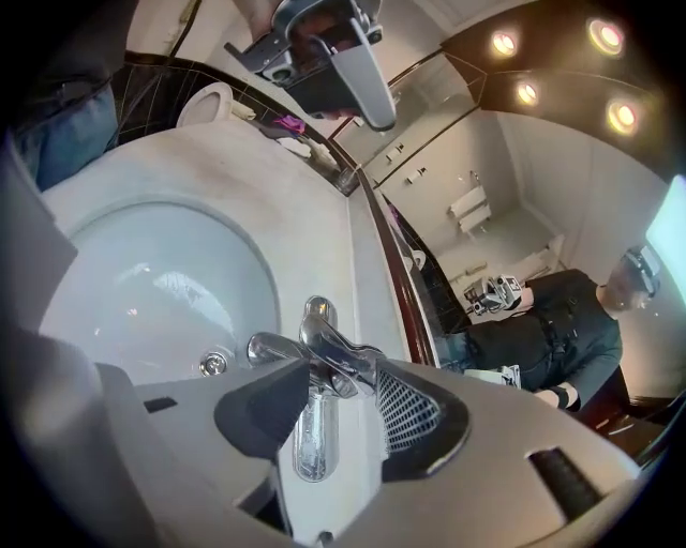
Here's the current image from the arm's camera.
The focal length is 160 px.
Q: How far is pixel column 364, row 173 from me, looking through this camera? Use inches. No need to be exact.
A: 30 inches or so.
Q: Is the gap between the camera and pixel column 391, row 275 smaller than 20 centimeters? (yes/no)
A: no
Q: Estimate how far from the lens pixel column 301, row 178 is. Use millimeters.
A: Pixel column 301, row 178 sits about 519 millimeters away.
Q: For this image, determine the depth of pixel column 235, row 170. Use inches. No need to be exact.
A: It's roughly 12 inches from the lens.
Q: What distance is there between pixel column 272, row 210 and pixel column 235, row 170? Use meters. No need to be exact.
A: 0.14 meters or so.
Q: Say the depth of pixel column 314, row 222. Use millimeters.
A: Close to 421 millimeters.
